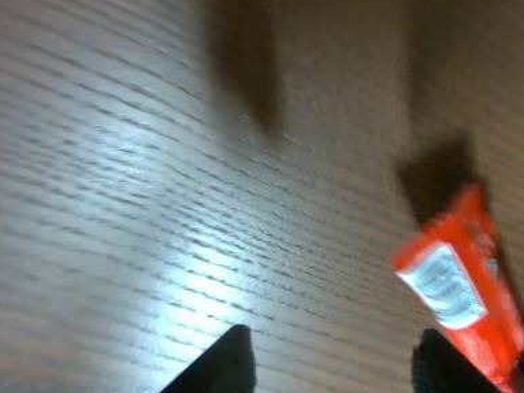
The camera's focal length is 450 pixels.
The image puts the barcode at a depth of 12.7cm.
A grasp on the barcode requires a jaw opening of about 1.5cm.
